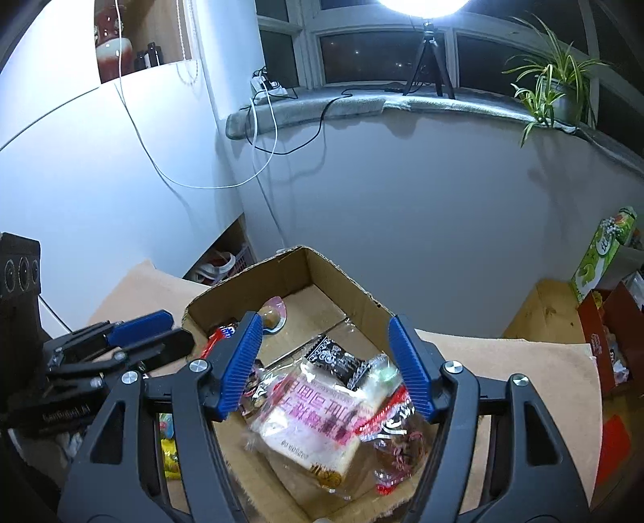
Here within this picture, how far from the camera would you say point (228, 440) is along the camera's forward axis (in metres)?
0.178

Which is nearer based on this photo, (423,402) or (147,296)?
(423,402)

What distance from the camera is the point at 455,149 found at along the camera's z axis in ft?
1.454

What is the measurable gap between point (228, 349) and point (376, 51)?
1350 mm

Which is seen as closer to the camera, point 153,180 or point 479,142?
point 479,142

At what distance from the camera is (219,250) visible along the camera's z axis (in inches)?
32.79

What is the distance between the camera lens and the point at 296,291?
314 mm

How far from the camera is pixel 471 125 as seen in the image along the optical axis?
0.396m

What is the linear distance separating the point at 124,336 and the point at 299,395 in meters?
0.145

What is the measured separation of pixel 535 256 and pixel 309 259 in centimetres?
64.1

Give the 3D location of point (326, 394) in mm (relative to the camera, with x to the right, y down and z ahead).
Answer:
(2, 111, 173)

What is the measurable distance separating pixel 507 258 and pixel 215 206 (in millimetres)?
838

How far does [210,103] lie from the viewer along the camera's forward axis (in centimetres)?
54.6

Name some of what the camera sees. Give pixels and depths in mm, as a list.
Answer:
- dark patterned packet (336, 357): 192 mm
- cardboard box (362, 300): 233 mm
- red-wrapped snack (397, 418): 136 mm
- bread pack (317, 426): 156 mm

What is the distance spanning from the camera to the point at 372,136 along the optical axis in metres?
0.496

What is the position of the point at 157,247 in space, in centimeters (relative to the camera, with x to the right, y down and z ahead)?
(-39.2, -1.4, 49.0)

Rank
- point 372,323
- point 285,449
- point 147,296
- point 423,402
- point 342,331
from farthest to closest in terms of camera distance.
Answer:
point 147,296
point 342,331
point 372,323
point 285,449
point 423,402

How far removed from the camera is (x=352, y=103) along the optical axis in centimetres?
45.8
